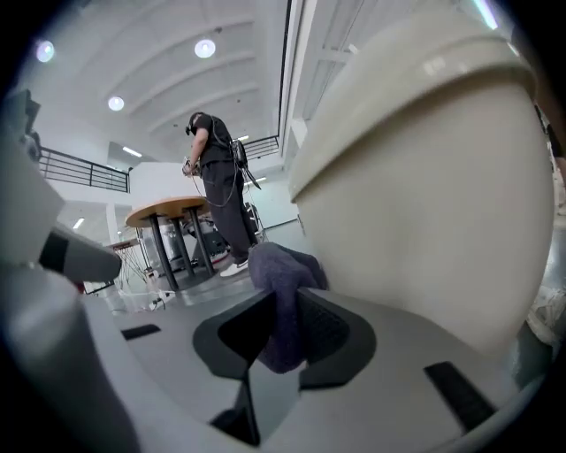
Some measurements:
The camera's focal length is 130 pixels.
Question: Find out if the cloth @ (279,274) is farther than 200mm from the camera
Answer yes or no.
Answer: No.

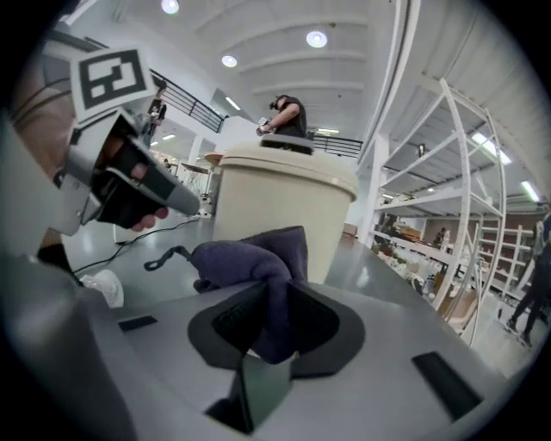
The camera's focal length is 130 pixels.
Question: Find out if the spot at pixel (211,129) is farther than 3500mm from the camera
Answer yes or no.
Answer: Yes.

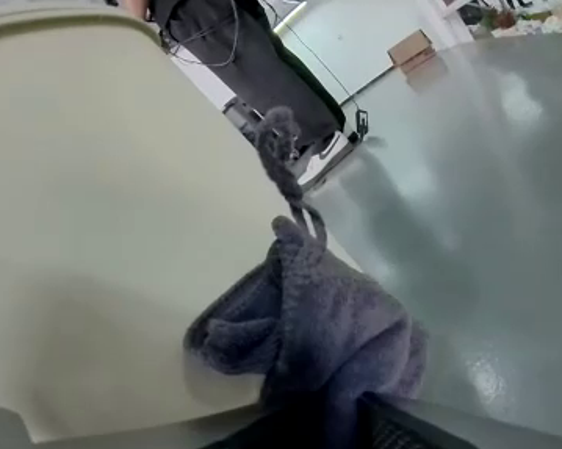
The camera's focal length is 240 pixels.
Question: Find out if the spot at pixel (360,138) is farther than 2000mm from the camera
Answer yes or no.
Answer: No.

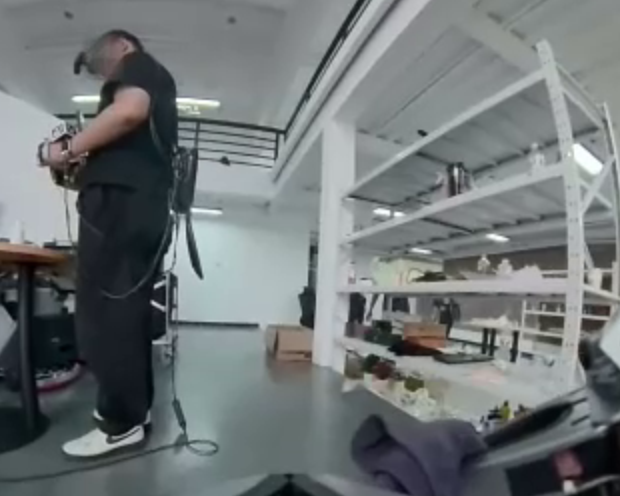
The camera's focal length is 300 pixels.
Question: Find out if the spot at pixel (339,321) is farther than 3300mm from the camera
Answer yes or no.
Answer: No.

